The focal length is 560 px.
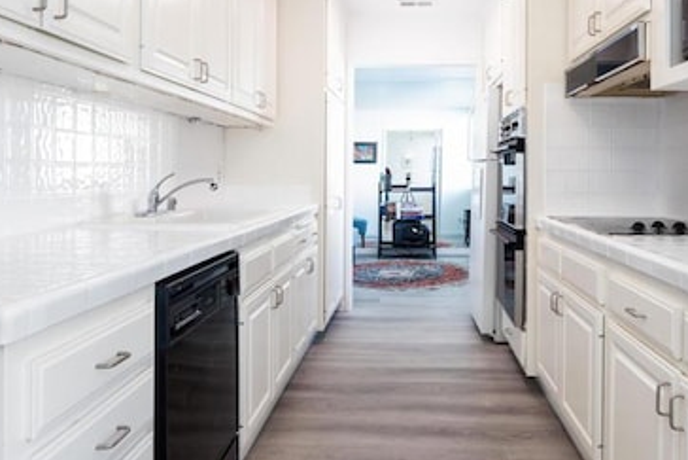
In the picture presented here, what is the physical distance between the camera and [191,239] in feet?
5.58

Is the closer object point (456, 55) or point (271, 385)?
point (271, 385)

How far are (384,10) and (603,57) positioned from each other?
98.3 inches

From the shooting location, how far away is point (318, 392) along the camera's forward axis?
285 cm

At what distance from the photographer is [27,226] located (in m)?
1.81

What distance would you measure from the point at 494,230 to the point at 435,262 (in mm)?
3606

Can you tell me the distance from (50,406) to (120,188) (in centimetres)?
150

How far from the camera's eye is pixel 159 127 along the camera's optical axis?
2658 millimetres

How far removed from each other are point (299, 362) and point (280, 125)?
147 cm

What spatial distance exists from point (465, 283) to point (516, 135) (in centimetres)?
303

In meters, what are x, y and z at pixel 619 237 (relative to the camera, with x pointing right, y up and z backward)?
(0.89, -0.02, -1.73)

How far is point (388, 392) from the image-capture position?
283 centimetres

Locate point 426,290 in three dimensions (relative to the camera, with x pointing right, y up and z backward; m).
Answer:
(0.78, -0.55, -5.24)

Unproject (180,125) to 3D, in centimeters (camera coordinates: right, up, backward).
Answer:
(-82, 54, -290)

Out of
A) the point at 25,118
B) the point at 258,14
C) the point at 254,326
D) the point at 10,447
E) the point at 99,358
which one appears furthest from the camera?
the point at 258,14

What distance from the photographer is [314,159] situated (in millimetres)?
3581

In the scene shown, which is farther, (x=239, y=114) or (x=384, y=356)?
(x=384, y=356)

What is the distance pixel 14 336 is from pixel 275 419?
1812mm

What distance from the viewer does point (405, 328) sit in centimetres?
398

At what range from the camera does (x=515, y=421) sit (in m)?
2.47

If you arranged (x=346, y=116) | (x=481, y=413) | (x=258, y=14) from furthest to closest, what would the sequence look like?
(x=346, y=116)
(x=258, y=14)
(x=481, y=413)

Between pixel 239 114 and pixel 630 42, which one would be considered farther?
pixel 239 114

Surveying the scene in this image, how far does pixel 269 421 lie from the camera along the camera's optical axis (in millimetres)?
2534
